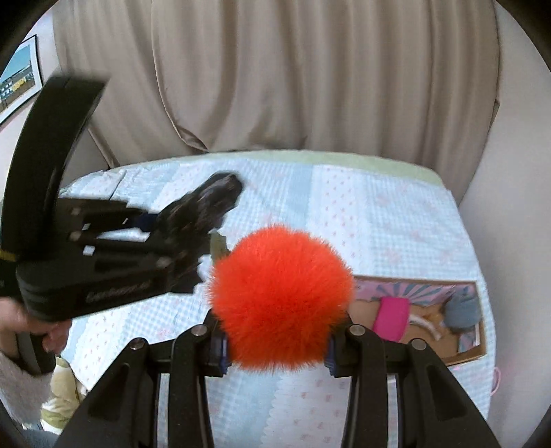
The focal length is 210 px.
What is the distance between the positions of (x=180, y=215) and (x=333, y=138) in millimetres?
798

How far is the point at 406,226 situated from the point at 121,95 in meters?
1.27

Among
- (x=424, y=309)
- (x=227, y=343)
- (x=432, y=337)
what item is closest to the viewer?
(x=227, y=343)

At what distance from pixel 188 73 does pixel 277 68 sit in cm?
33.2

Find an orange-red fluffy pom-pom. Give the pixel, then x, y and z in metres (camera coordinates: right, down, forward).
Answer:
(281, 294), at (0.002, 0.026, 0.076)

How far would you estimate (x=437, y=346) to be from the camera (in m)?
0.29

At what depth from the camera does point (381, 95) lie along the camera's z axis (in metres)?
0.60

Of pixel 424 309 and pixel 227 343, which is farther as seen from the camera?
pixel 424 309

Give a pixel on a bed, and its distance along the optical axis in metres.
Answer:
(396, 221), 0.538 metres

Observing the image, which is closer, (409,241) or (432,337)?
(432,337)

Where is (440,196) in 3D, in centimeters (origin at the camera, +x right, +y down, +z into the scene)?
(59.3, -10.9, 58.6)

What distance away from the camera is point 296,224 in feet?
1.87

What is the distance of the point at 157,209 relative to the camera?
67.4 cm

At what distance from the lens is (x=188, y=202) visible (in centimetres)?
16.2

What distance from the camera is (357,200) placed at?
0.60 meters

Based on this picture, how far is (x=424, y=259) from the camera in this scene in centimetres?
44.7

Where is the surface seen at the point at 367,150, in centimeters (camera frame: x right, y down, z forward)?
(38.4, -31.1, 79.2)

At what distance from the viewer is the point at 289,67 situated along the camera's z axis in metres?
0.60

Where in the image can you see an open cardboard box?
(479,352)

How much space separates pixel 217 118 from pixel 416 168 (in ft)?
2.79
